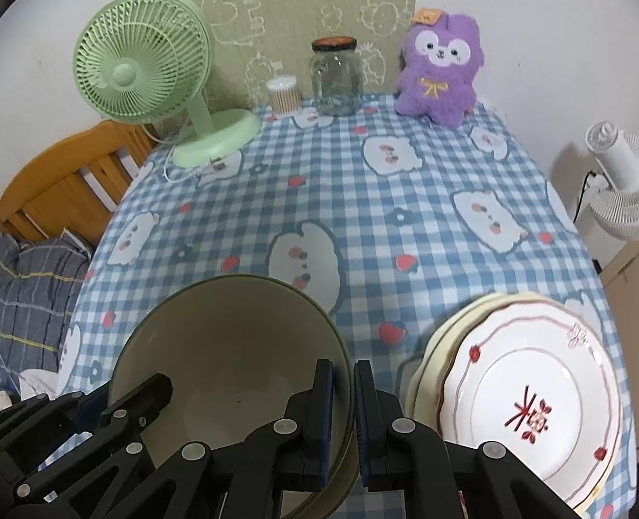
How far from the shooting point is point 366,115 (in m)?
0.46

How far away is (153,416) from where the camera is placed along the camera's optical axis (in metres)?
0.11

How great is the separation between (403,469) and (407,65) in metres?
0.53

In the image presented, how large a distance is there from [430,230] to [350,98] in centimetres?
28.7

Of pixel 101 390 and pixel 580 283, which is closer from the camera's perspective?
pixel 101 390

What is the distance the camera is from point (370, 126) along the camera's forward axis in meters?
0.44

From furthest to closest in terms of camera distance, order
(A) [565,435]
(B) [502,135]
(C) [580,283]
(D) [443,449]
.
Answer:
(B) [502,135], (C) [580,283], (A) [565,435], (D) [443,449]

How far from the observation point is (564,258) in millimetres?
259

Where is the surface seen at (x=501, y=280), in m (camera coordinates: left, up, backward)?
(-0.182, -0.017, -0.253)

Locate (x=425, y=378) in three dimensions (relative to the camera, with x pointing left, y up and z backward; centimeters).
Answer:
(-7.2, -8.0, -17.8)

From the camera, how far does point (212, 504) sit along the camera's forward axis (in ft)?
0.18

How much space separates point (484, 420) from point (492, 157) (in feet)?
1.22

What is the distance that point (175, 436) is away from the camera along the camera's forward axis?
0.13 meters

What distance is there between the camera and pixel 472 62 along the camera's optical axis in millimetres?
347

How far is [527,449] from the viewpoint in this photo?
0.14 m

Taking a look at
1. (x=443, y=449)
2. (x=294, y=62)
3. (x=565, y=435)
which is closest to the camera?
(x=443, y=449)

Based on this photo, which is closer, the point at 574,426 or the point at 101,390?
the point at 101,390

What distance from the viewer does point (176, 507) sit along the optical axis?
4.2cm

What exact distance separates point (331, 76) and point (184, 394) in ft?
1.51

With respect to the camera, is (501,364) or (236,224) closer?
(501,364)

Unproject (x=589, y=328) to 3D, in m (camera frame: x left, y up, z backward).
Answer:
(-0.227, -0.050, -0.162)

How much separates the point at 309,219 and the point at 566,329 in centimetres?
28.5

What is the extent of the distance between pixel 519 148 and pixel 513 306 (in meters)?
0.34
